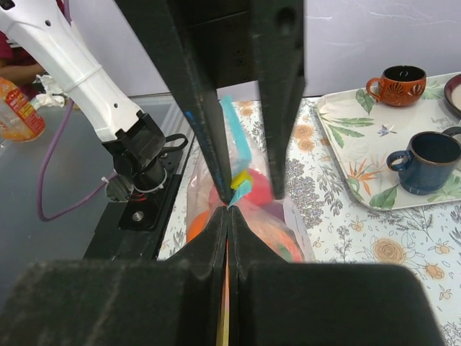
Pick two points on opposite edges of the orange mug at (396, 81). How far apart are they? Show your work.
Actual size ≈ 8.5 cm
Opposite edges: (396, 65), (396, 106)
Apparent size = 106 - 65 = 41 px
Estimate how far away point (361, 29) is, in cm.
58.2
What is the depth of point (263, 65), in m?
0.12
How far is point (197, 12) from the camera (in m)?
0.12
